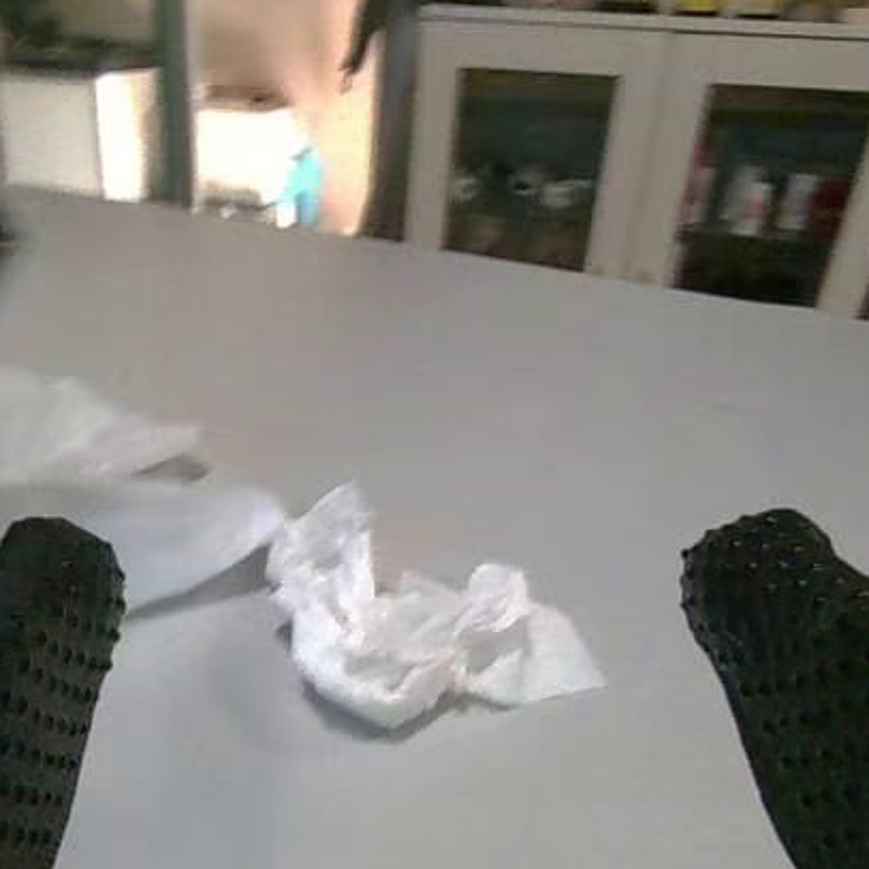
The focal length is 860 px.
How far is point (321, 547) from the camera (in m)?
0.25
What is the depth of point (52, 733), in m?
0.08
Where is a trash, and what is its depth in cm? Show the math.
Position in the image: (421, 643)
Edges: (270, 557), (544, 697)
Size in pixels = sqrt((544 - 270)^2 + (697 - 557)^2) = 308 px
True size ≈ 8.7 cm
Depth = focal length * true size / size in pixels = 860 * 8.7 / 308 = 24.3 cm
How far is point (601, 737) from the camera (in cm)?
21.4
